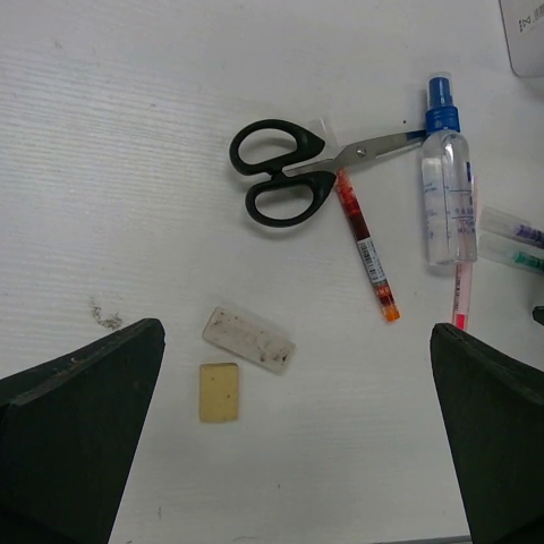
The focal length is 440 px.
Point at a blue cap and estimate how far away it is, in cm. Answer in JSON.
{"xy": [442, 118], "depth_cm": 29.6}
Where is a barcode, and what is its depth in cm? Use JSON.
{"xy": [372, 261], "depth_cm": 29.3}
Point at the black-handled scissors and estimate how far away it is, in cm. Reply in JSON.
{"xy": [316, 176], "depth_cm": 27.3}
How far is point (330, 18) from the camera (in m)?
0.297
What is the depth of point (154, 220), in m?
0.261
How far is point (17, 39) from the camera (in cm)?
24.2
